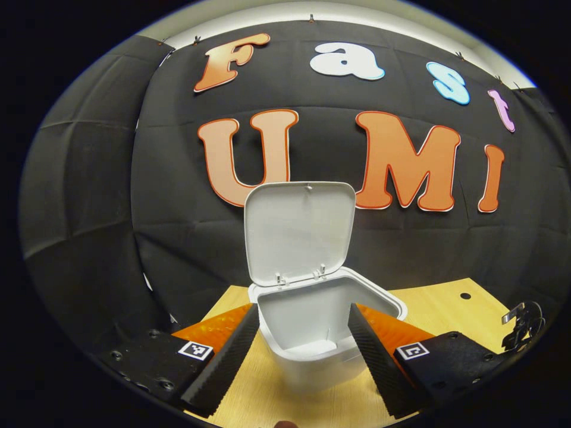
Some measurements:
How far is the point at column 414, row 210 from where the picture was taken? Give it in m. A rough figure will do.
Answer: About 0.51 metres.
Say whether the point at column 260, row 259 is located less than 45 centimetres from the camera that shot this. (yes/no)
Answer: Yes.
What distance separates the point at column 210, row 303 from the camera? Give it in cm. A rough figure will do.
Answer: About 78 centimetres.
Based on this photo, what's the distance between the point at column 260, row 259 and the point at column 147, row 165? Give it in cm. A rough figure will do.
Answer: About 60 centimetres.
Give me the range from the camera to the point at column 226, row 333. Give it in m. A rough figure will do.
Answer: About 0.09 metres.
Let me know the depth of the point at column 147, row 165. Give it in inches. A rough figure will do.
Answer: About 22 inches.
